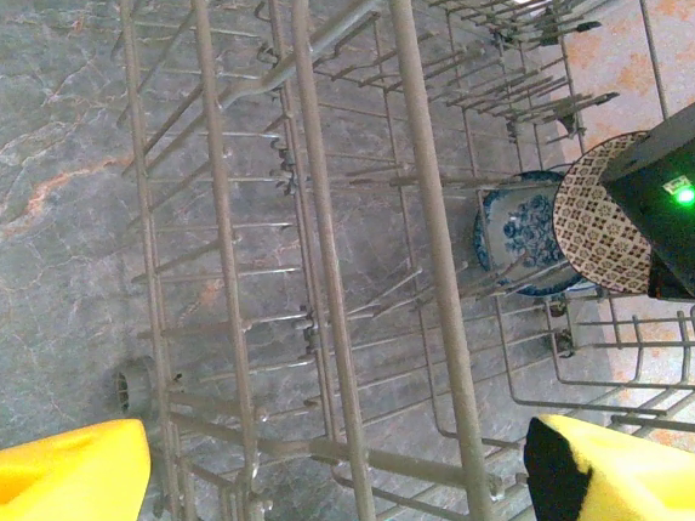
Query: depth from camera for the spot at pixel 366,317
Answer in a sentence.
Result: The estimated depth of the spot at pixel 366,317 from the camera is 40.0 centimeters.
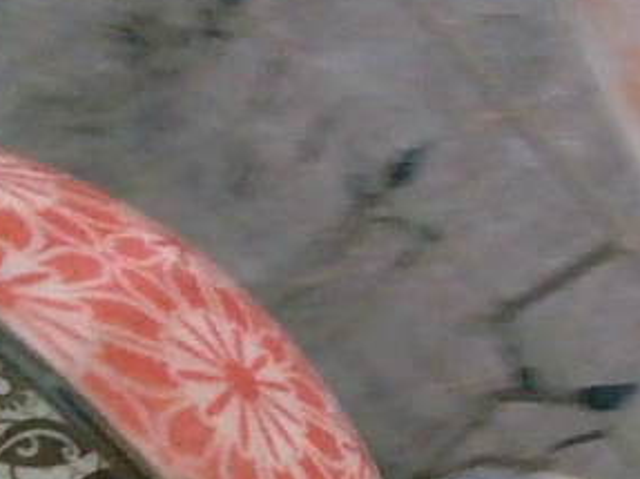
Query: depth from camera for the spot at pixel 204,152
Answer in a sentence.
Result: The estimated depth of the spot at pixel 204,152 from the camera is 39.7 centimeters.
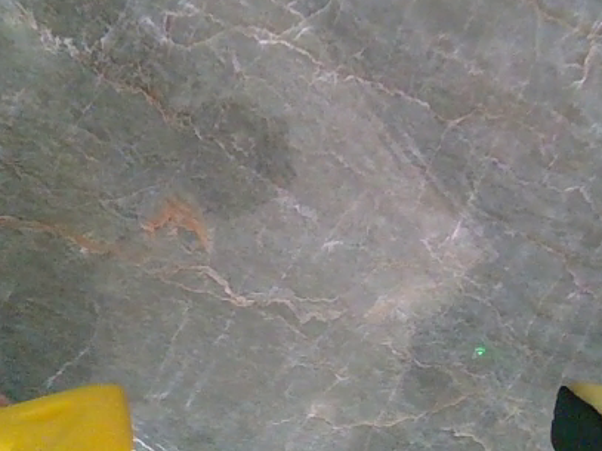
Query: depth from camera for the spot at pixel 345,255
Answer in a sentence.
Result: The estimated depth of the spot at pixel 345,255 from the camera is 17.9 centimeters.
